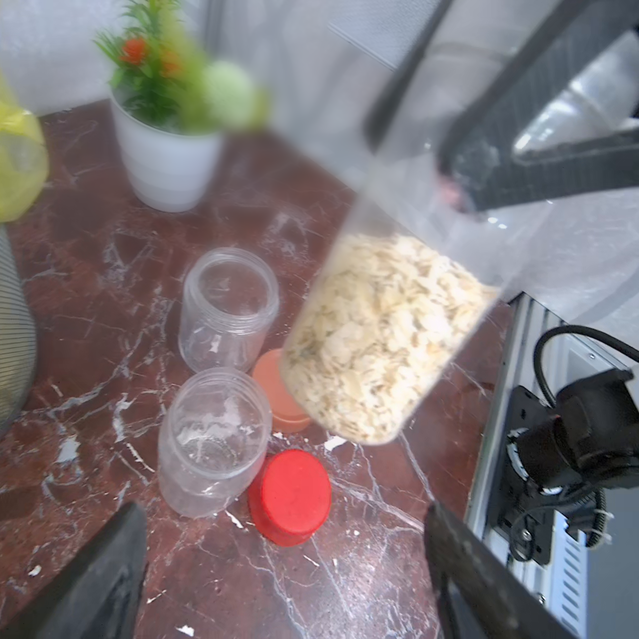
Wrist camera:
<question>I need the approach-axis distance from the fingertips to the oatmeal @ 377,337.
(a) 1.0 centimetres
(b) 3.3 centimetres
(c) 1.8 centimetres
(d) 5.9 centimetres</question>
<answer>(b)</answer>
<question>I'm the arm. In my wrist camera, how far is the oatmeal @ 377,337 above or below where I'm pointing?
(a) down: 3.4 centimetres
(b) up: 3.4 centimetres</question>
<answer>(b)</answer>
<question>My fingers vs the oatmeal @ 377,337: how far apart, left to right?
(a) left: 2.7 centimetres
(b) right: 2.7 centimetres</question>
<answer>(b)</answer>
